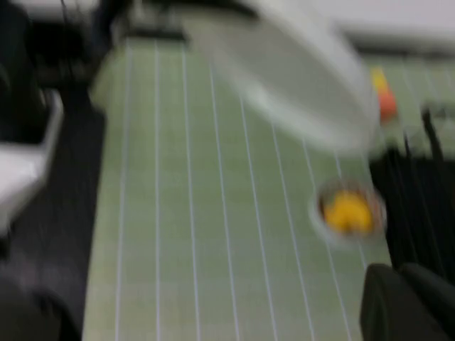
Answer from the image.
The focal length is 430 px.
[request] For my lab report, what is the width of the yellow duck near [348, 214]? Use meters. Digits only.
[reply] 0.055
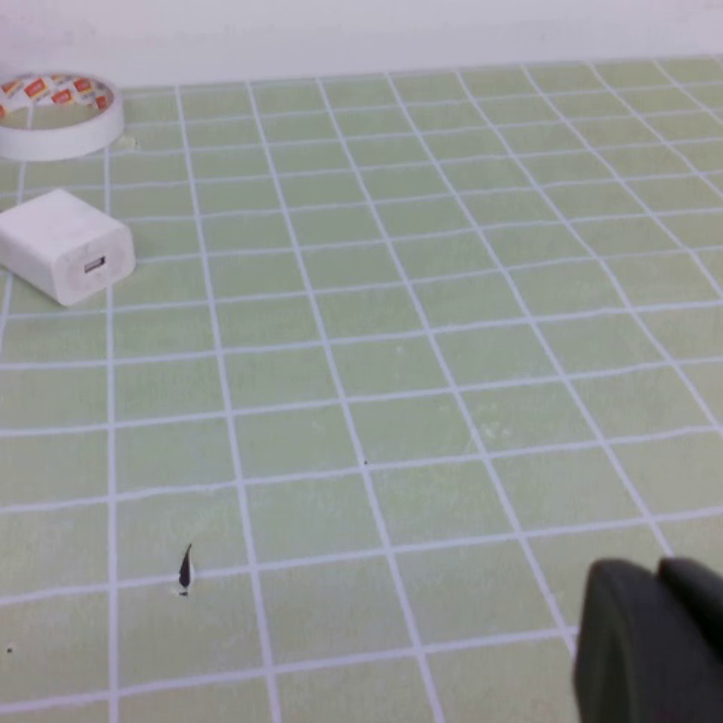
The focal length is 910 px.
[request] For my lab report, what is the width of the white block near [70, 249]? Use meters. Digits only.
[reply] 0.061
